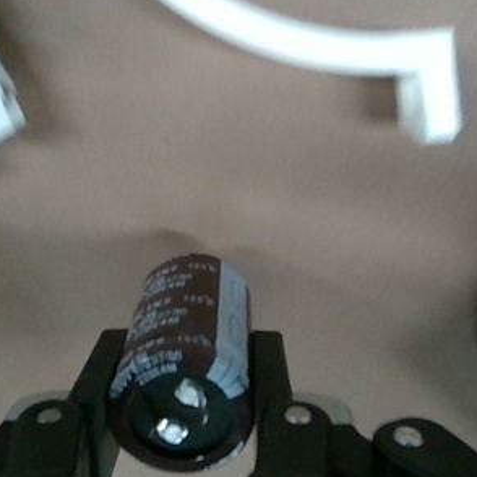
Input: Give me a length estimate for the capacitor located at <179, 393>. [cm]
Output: Somewhere around 5.0 centimetres.
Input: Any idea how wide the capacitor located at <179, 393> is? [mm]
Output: About 27 millimetres across.
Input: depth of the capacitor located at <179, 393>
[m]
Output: I'd say 0.128 metres.
